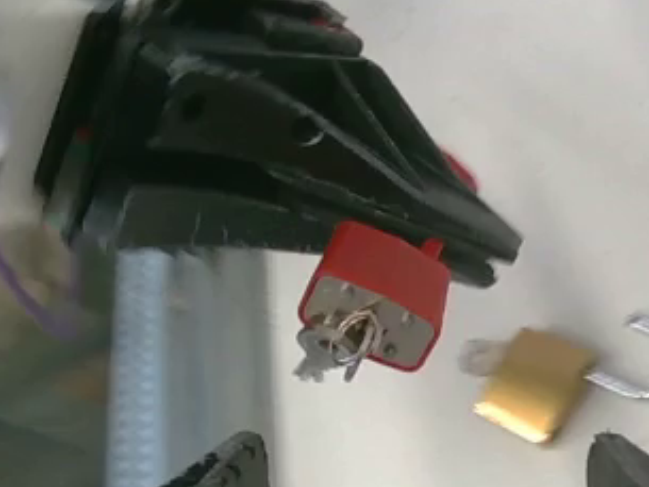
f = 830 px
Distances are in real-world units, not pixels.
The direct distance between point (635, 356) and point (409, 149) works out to 166 millimeters.
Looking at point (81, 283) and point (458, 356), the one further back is point (81, 283).
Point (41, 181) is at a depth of 217 millimeters.
